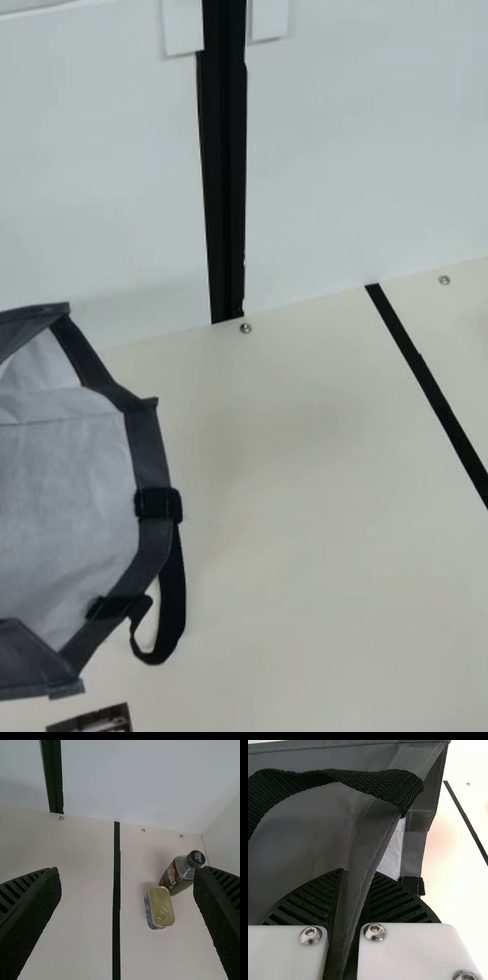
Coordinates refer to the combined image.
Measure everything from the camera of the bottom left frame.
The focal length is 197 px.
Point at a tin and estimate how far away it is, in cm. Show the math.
Position in the image: (161, 907)
Edge pixels: (154, 886), (162, 928)
Size in pixels = √((162 - 154)² + (928 - 886)²) = 43 px
True size ≈ 10.2 cm
Distance from the camera = focal length × true size / size in pixels = 197 × 10.2 / 43 = 46.7 cm
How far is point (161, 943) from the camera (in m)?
0.48
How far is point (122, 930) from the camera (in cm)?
46.8
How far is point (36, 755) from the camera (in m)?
0.44
